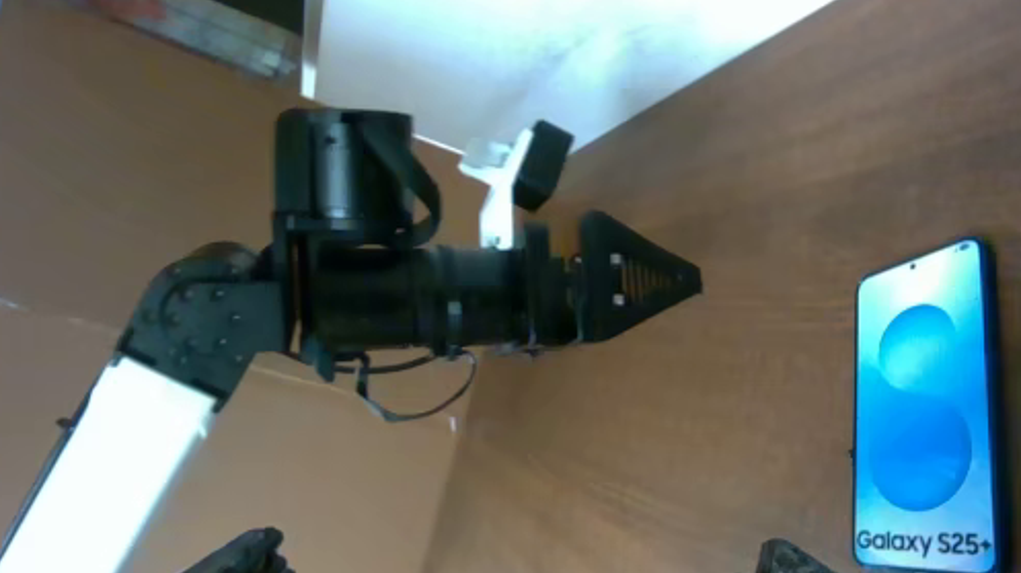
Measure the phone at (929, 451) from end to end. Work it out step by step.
Physical size: about 15.6 cm
Endpoints: (929, 253), (929, 571)
Apparent size = 571 - 253 = 318 px
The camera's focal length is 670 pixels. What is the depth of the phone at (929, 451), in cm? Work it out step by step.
Depth = focal length * physical size / apparent size = 670 * 15.6 / 318 = 32.9 cm
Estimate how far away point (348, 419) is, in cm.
100.6
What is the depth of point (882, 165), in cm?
40.2
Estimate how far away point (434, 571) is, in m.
0.977
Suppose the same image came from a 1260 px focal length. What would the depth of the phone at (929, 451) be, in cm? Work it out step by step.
Depth = focal length * physical size / apparent size = 1260 * 15.6 / 318 = 61.8 cm
